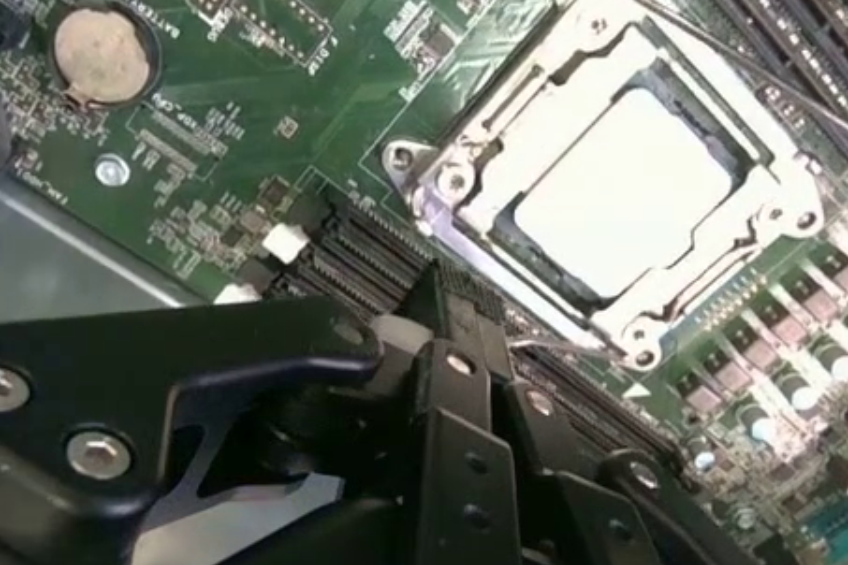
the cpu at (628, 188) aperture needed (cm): 5
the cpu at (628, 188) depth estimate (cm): 18
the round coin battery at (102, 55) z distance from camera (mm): 161
